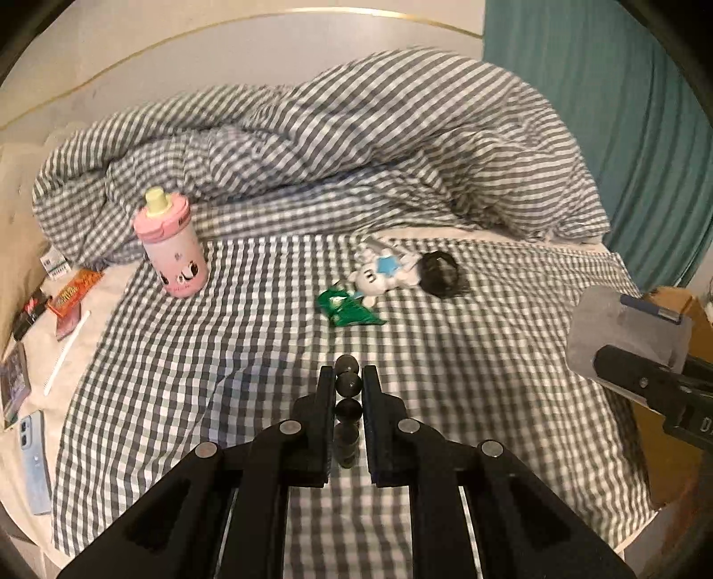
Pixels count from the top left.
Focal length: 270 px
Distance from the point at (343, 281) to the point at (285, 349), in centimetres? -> about 13.1 cm
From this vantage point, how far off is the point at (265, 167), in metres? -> about 0.343 m
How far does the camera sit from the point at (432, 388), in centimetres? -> about 27.6 cm
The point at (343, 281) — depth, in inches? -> about 15.1 in
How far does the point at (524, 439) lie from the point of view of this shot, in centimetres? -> about 22.7 cm
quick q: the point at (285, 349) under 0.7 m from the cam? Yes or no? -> yes
